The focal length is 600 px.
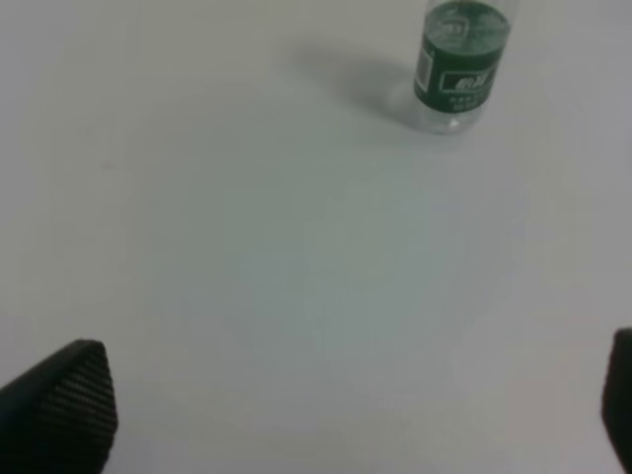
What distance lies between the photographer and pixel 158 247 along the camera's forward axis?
0.390 meters

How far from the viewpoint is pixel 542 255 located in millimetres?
386

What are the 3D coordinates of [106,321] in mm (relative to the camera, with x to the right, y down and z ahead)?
(-123, 52, 355)

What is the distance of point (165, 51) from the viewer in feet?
1.689

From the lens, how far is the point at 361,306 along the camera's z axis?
1.186ft

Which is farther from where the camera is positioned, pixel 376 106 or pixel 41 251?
pixel 376 106

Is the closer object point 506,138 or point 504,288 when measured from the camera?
point 504,288

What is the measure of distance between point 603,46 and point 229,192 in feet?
1.152

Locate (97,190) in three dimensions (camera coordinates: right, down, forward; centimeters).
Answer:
(-15.2, -3.0, 42.1)

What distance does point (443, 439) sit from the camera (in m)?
0.310

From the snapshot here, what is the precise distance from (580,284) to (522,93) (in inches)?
7.27

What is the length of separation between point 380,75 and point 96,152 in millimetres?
233

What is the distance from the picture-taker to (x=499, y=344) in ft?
1.133

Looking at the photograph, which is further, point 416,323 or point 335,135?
point 335,135

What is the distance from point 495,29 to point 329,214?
159 millimetres

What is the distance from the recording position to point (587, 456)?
30.5 centimetres

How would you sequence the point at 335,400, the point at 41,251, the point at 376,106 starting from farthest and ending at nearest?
1. the point at 376,106
2. the point at 41,251
3. the point at 335,400

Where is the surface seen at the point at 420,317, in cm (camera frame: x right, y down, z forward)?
(6.2, 5.0, 35.6)

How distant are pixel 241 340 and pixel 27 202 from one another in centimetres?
18.6

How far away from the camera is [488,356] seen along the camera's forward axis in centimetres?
34.0

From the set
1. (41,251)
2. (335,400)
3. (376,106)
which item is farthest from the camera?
(376,106)

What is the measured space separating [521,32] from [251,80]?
244mm

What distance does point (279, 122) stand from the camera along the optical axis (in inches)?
18.28
